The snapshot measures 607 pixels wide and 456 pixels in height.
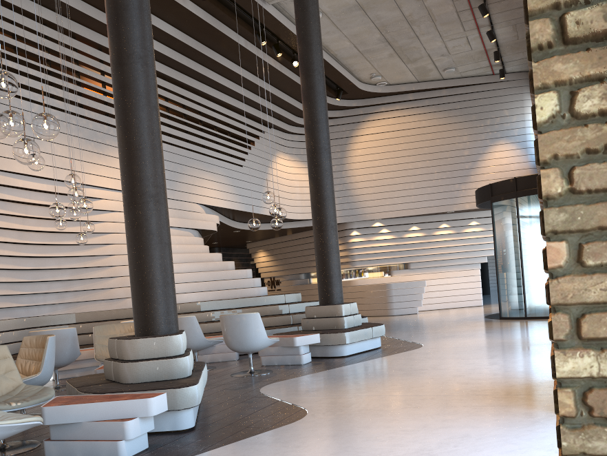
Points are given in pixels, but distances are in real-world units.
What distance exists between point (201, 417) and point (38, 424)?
1741 millimetres

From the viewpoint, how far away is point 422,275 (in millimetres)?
17938

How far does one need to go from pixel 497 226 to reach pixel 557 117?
37.6 feet

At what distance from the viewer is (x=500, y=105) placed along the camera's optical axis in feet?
54.7

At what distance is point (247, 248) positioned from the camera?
848 inches

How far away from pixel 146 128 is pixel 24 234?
4.54 meters

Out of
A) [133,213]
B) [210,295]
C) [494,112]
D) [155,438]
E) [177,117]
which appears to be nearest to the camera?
[155,438]

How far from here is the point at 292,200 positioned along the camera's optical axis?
16825 millimetres

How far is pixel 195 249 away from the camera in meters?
11.4

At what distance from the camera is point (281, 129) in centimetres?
1651

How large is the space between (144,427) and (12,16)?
7.08m

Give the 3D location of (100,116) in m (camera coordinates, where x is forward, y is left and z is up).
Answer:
(10.02, 3.29, 1.80)

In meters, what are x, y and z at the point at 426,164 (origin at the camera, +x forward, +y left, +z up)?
(16.87, -3.32, 1.70)

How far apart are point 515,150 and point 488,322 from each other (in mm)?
6208

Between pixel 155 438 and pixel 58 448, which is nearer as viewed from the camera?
pixel 58 448

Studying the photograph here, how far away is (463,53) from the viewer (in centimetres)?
1493

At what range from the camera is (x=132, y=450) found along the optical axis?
150 inches

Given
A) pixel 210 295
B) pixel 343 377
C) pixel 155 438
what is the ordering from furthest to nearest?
pixel 210 295 > pixel 343 377 > pixel 155 438

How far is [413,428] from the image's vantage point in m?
3.95

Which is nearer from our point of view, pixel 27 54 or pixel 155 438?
pixel 155 438

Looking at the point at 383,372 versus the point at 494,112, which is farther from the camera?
the point at 494,112

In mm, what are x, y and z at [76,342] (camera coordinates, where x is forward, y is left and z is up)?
(7403, 2837, -1425)

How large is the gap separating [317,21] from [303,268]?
423 inches
